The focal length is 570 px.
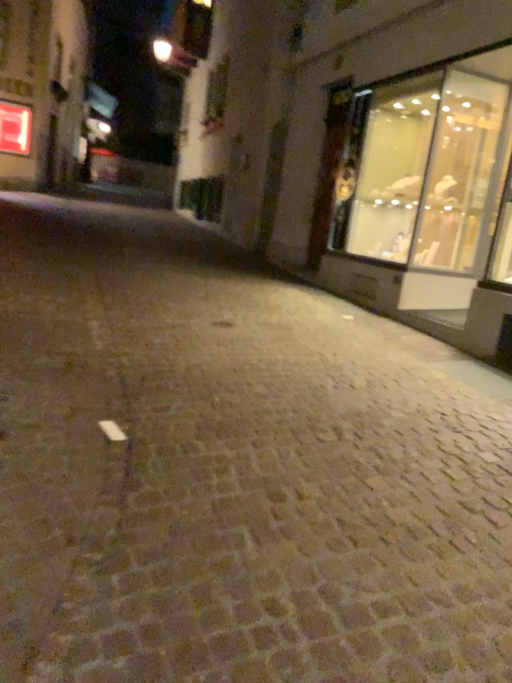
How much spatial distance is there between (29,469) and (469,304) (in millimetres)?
3556

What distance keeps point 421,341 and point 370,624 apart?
3396mm

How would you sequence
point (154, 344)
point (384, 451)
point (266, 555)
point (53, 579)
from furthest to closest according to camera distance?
1. point (154, 344)
2. point (384, 451)
3. point (266, 555)
4. point (53, 579)

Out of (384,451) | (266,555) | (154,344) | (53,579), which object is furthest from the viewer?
(154,344)

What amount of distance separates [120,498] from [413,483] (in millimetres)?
1211

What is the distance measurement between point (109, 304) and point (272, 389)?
1977mm

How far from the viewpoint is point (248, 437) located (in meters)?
2.71

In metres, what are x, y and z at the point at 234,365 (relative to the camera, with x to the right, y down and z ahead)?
(-0.13, 0.20, 3.64)

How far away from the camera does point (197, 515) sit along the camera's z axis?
2100 millimetres

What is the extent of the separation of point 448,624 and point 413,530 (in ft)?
1.48

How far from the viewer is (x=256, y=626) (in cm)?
161

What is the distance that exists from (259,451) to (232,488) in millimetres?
339

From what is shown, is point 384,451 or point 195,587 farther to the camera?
point 384,451

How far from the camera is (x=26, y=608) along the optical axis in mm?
1613

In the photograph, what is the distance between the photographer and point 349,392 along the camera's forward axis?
3393 millimetres

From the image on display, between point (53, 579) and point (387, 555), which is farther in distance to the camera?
point (387, 555)

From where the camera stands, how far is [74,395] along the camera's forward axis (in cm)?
292

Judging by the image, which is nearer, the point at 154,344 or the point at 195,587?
the point at 195,587

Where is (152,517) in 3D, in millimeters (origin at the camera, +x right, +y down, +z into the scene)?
(-371, 661, 2061)

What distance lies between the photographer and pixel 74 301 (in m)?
4.60

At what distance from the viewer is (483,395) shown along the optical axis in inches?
142

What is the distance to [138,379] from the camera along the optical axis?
10.7ft

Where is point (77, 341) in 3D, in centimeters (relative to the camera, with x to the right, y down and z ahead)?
(-115, 5, 369)
